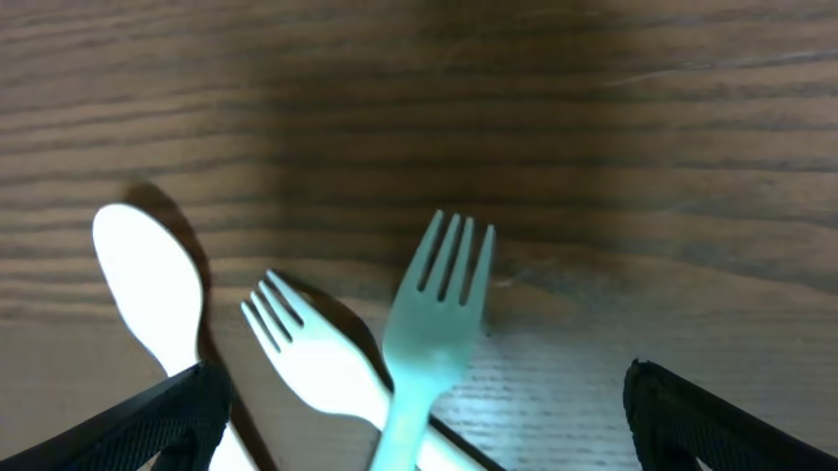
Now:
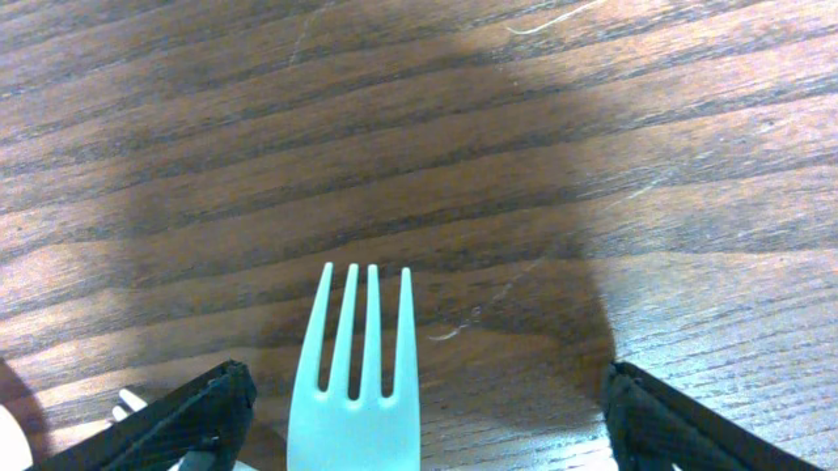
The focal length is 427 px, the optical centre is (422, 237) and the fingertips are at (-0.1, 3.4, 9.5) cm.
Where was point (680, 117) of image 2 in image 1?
[706, 166]
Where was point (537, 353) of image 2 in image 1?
[564, 311]
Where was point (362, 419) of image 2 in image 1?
[443, 315]
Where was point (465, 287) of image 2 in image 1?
[524, 253]
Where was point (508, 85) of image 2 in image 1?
[587, 119]
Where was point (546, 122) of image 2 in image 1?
[609, 150]
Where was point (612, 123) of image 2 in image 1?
[655, 161]
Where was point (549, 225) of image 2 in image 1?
[594, 223]
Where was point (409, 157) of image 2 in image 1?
[504, 154]
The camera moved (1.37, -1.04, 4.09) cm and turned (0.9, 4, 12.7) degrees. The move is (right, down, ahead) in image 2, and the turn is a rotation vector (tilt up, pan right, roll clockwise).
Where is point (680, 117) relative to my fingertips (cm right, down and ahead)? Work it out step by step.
Match in image 1: (706, 166)
Lens distortion: small
Without the rotation = (706, 166) rotated by (-0.9, -4, -12.7) degrees = (644, 121)
Parallax in x = 644 - 680 = -36 px
Pixels from centre = 644 - 422 = 222 px
Depth = (focal length * move right - pixels from centre * move ahead) / parallax = (427 * 1.37 - 222 * 4.09) / (-36) = (584.99 - 907.98) / (-36) = -322.99 / (-36) = 9.0 cm
Right of the camera = (x - centre x) * depth / focal length = (680 - 422) * 9.0 / 427 = 5.4 cm
Down from the camera = (y - centre y) * depth / focal length = (117 - 237) * 9.0 / 427 = -2.5 cm
From the fingertips = (right, down, depth) - fingertips = (5.4, -2.5, 9.0) - (-0.1, 3.4, 9.5) = (5.5, -5.9, -0.5) cm
Between the fingers? no
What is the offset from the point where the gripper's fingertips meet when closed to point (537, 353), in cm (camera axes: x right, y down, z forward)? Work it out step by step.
Match in image 1: (564, 311)
Lens distortion: small
Without the rotation = (564, 311) rotated by (-0.9, -4, -12.7) degrees = (545, 287)
Parallax in y = 287 - 353 = -66 px
Pixels from centre = 287 - 237 = 50 px
Depth = (focal length * move down - pixels from centre * move ahead) / parallax = (427 * (-1.04) - 50 * 4.09) / (-66) = (-444.08 - 204.5) / (-66) = -648.58 / (-66) = 9.8 cm
Right of the camera = (x - centre x) * depth / focal length = (537 - 422) * 9.8 / 427 = 2.6 cm
Down from the camera = (y - centre y) * depth / focal length = (353 - 237) * 9.8 / 427 = 2.7 cm
From the fingertips = (right, down, depth) - fingertips = (2.6, 2.7, 9.8) - (-0.1, 3.4, 9.5) = (2.7, -0.7, 0.3) cm
Between the fingers? maybe
